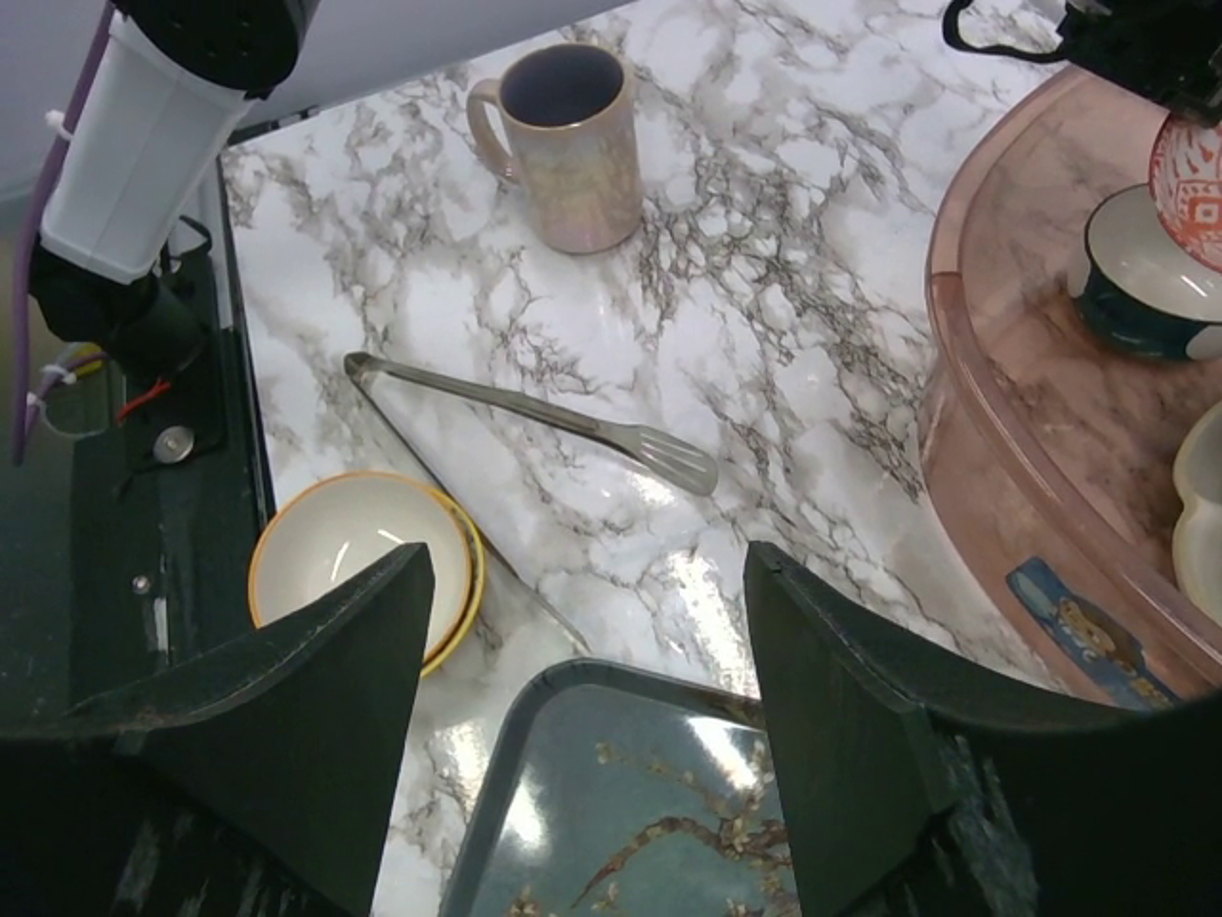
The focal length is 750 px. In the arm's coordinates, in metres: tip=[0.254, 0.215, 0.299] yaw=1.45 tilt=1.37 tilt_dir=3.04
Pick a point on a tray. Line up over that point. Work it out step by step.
Tray: at (631, 801)
Where the gripper would land: (661, 753)
Offset right in the picture ≈ -0.016 m
Offset up in the picture ≈ -0.022 m
Picture right, in the arm's axes = (cos(yaw), sin(yaw)) = (cos(1.45), sin(1.45)) = (0.121, 0.993)
Picture up, in the arm's axes = (-sin(yaw), cos(yaw)) = (-0.993, 0.121)
Move = offset right * picture right + offset up * picture up = -0.016 * (0.121, 0.993) + (-0.022) * (-0.993, 0.121) = (0.020, -0.019) m
New position = tip + move = (0.254, 0.215) + (0.020, -0.019) = (0.274, 0.196) m
Distance to move = sqrt(0.020^2 + (-0.019)^2) = 0.028 m
Lined up before the move (within 0.02 m)? 0.028 >= 0.02, so no
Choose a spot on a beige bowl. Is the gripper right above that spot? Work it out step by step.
Beige bowl: at (354, 516)
Where the gripper would land: (661, 753)
Offset right in the picture ≈ -0.157 m
Offset up in the picture ≈ 0.116 m
Picture right, in the arm's axes = (cos(yaw), sin(yaw)) = (cos(1.45), sin(1.45)) = (0.121, 0.993)
Picture up, in the arm's axes = (-sin(yaw), cos(yaw)) = (-0.993, 0.121)
Move = offset right * picture right + offset up * picture up = -0.157 * (0.121, 0.993) + 0.116 * (-0.993, 0.121) = (-0.134, -0.142) m
New position = tip + move = (0.254, 0.215) + (-0.134, -0.142) = (0.120, 0.073) m
Distance to move = sqrt((-0.134)^2 + (-0.142)^2) = 0.195 m
Lined up (within 0.02 m)? 0.195 >= 0.02, so no
